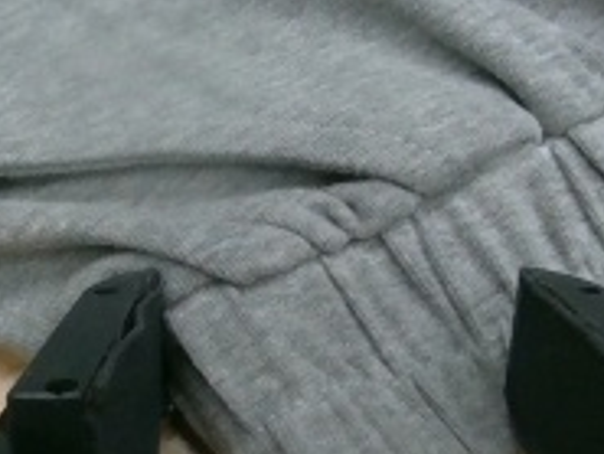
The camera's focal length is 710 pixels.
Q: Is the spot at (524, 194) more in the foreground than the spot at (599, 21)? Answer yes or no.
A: yes
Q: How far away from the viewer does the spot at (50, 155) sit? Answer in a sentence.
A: That's 110 millimeters.
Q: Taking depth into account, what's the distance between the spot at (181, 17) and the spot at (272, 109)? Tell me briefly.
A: About 32 millimeters, straight-line.
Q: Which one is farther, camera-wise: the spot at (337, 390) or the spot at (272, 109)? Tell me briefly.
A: the spot at (272, 109)
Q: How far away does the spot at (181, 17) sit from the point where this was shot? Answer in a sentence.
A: The spot at (181, 17) sits about 139 millimeters away.
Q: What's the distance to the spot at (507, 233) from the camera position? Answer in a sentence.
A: It's about 112 millimeters away.
